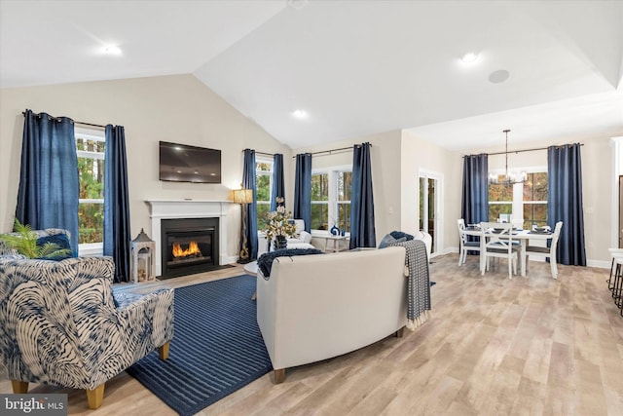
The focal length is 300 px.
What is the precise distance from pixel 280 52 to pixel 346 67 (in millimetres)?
952

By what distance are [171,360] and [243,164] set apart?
4.42m

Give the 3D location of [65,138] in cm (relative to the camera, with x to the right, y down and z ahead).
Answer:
(-337, -95, 410)

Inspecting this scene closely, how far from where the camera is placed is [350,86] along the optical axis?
15.3 ft

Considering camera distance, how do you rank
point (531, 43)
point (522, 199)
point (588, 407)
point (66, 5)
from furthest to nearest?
point (522, 199) > point (531, 43) > point (66, 5) > point (588, 407)

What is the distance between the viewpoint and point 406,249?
8.40 feet

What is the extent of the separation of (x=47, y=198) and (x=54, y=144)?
729mm

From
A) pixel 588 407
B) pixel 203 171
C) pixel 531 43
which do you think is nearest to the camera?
pixel 588 407

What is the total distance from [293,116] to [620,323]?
5.32 metres

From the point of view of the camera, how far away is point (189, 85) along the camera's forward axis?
17.7ft

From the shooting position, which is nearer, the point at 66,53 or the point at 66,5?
the point at 66,5

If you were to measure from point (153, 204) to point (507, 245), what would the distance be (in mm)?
6043

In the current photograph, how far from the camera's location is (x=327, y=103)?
521 centimetres

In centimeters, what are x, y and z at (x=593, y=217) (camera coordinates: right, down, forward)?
(540, 19, 573)

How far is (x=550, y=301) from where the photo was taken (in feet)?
12.1

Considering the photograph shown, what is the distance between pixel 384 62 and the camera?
405cm

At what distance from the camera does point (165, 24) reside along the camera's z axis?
3.05 m

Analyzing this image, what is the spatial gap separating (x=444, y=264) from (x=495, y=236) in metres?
1.17

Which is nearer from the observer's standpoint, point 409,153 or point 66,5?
point 66,5

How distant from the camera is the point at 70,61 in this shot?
3275 millimetres

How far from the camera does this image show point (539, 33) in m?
3.20

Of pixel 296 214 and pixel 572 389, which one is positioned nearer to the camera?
pixel 572 389

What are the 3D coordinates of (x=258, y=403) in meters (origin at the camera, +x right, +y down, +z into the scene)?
(-0.32, 1.19, 1.82)
